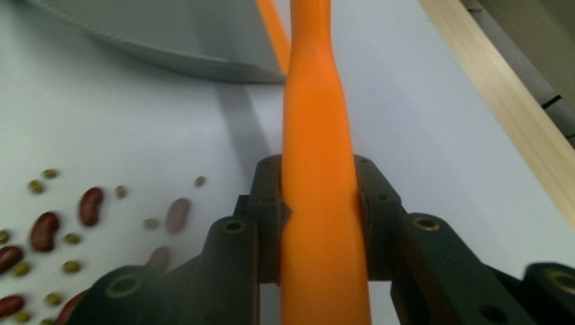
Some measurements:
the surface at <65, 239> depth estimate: 11.7 cm
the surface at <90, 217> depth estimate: 12.1 cm
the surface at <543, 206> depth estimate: 19.0 cm
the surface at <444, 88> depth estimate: 22.0 cm
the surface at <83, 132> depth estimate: 14.0 cm
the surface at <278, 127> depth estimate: 16.8 cm
